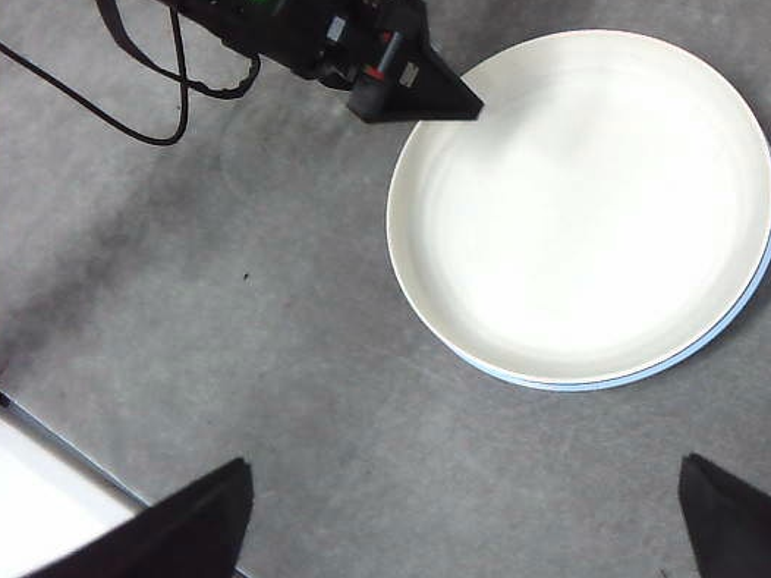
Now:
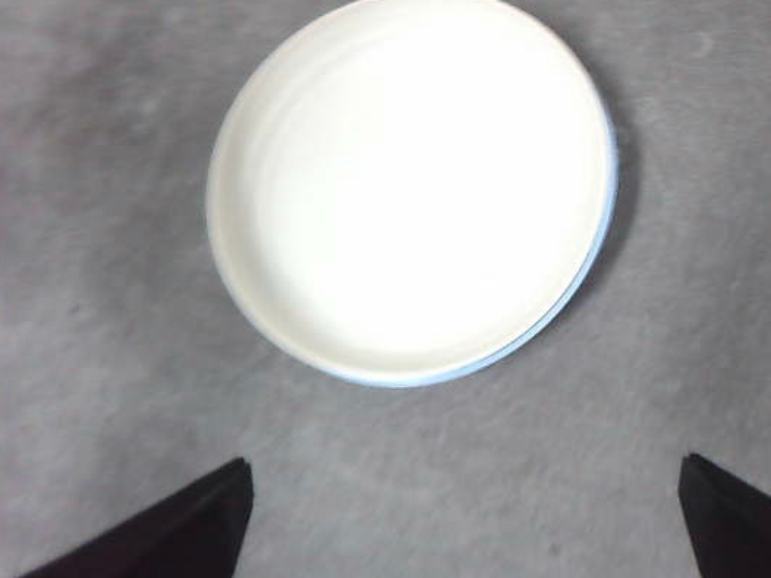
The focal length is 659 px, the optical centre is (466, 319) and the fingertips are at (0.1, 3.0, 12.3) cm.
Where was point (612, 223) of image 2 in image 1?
[767, 271]
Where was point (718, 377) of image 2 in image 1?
out of view
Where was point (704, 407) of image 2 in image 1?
out of view
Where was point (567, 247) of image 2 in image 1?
[718, 286]
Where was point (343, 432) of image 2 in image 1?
[471, 423]
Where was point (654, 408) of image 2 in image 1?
out of view
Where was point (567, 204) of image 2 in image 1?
[723, 247]
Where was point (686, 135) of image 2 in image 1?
out of view
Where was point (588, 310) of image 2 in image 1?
[730, 350]
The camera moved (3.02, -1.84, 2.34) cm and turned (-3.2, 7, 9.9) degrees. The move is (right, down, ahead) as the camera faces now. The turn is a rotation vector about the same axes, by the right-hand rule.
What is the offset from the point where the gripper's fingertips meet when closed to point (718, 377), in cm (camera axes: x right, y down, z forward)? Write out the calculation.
Match in image 1: out of view, so can't triangulate
Estimated depth ~ 29.9 cm
Right of the camera = (x - centre x) * depth / focal length = (718 - 466) * 29.9 / 659 = 11.4 cm
Down from the camera = (y - centre y) * depth / focal length = (377 - 319) * 29.9 / 659 = 2.6 cm
Offset = (right, down, depth) - fingertips = (11.4, 2.6, 29.9) - (0.1, 3.0, 12.3) = (11.3, -0.4, 17.6) cm
Between the fingers? no
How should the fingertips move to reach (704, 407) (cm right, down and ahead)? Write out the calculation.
Match in image 1: out of view, so can't triangulate
Estimated depth ~ 29.8 cm
Right of the camera = (x - centre x) * depth / focal length = (704 - 466) * 29.8 / 659 = 10.8 cm
Down from the camera = (y - centre y) * depth / focal length = (407 - 319) * 29.8 / 659 = 4.0 cm
Offset = (right, down, depth) - fingertips = (10.8, 4.0, 29.8) - (0.1, 3.0, 12.3) = (10.7, 1.0, 17.5) cm
Between the fingers? no
